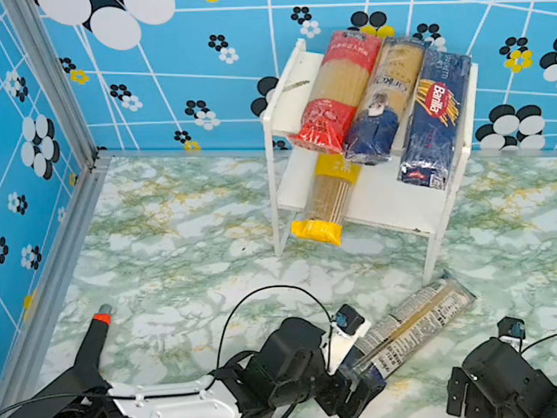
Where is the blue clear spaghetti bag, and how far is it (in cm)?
(389, 88), 80.8 cm
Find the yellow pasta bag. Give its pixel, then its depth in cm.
(337, 178), 92.5 cm
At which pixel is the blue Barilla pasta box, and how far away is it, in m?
(440, 91), 0.789 m
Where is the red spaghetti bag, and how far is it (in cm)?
(326, 123), 74.1 cm
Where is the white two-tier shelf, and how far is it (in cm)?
(373, 201), 92.4 cm
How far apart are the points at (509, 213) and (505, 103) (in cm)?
24.0
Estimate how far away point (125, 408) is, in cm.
48.8
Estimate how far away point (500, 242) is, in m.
1.074
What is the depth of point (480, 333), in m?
0.951
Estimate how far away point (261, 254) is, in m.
1.059
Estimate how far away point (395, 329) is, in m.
0.924
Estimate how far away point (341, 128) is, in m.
0.754
